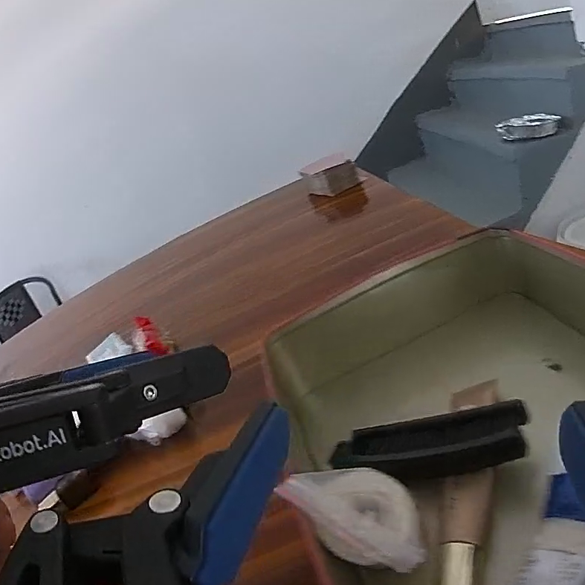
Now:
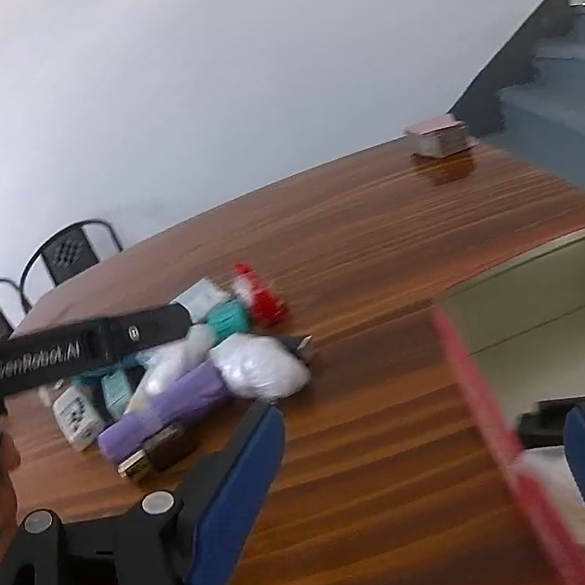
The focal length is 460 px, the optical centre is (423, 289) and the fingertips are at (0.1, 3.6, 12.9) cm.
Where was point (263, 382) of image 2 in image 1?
[148, 426]
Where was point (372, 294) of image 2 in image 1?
[248, 337]
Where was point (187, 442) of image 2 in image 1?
[90, 484]
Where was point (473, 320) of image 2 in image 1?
[308, 356]
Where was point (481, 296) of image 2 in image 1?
[314, 335]
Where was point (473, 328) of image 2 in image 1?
[310, 364]
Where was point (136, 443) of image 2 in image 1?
[50, 488]
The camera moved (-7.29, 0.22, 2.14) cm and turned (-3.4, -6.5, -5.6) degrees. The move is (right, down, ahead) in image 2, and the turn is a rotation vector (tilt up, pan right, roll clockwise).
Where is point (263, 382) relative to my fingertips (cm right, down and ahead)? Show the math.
Same point in image 1: (148, 426)
Lens distortion: too large to triangulate
Depth ≈ 28.5 cm
Right of the camera ≈ -10.5 cm
Down from the camera ≈ 6.1 cm
Offset = (right, down, depth) − fingertips = (-10.5, 6.1, 28.5) − (0.1, 3.6, 12.9) = (-10.6, 2.5, 15.6) cm
Between the fingers? no
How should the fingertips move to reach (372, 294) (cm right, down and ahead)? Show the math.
Same point in image 1: (248, 337)
Lens distortion: too large to triangulate
Depth ≈ 39.2 cm
Right of the camera = (x − centre x) × depth ÷ focal length = (372 − 423) × 39.2 ÷ 460 = -4.3 cm
Down from the camera = (y − centre y) × depth ÷ focal length = (294 − 289) × 39.2 ÷ 460 = 0.4 cm
Offset = (right, down, depth) − fingertips = (-4.3, 0.4, 39.2) − (0.1, 3.6, 12.9) = (-4.4, -3.2, 26.3) cm
Between the fingers? no
